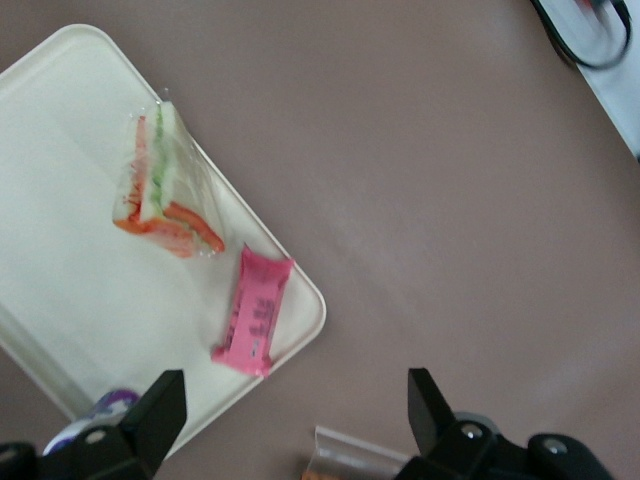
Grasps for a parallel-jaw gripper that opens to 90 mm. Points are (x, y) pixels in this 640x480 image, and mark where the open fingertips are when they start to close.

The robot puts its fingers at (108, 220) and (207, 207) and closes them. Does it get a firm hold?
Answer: Yes

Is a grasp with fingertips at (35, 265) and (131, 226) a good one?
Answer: No

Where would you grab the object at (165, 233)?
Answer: [[106, 195], [199, 171]]

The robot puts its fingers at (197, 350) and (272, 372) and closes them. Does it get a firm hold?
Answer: No

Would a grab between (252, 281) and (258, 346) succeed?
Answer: No

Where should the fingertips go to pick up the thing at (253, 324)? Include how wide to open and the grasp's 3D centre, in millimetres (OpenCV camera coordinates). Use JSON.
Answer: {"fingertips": [[225, 301], [286, 317]], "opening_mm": 63, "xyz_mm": [-69, 69, 387]}

